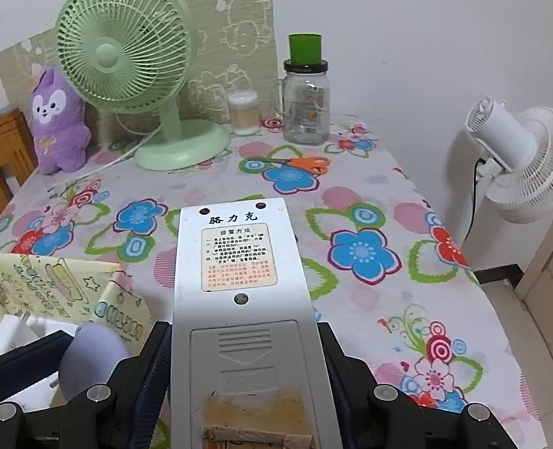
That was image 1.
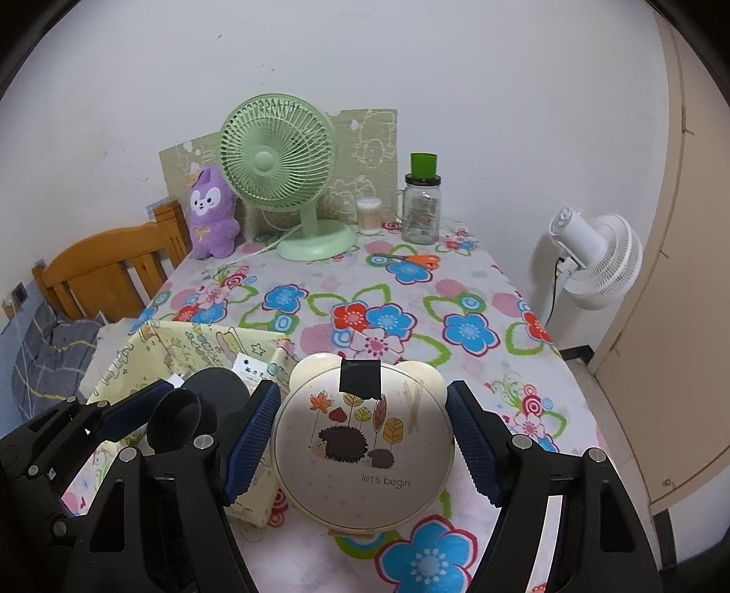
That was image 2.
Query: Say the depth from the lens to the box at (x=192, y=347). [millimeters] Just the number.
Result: 266
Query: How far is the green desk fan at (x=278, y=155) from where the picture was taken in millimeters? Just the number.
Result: 369
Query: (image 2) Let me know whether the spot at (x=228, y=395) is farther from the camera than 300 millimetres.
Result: nope
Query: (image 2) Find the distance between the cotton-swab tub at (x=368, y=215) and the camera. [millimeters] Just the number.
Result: 590
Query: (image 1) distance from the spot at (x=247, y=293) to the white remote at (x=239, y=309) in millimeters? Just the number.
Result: 6
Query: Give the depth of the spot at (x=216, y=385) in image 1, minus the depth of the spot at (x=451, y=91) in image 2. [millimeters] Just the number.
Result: -388
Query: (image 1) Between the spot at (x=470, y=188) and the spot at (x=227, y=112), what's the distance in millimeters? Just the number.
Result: 702
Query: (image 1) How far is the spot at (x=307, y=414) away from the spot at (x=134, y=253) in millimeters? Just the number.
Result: 334
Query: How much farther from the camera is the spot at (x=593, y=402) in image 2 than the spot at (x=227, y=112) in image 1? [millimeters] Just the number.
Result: 305
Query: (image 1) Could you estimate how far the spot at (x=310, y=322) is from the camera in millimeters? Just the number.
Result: 91
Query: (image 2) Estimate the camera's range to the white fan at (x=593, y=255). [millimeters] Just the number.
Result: 527
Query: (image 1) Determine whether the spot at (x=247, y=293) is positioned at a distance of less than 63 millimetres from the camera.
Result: nope
